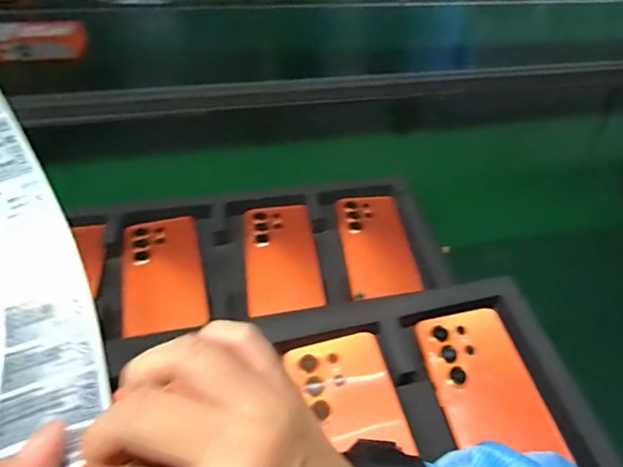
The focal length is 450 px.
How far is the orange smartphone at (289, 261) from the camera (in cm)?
52.2
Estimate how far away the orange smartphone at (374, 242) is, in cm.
55.1
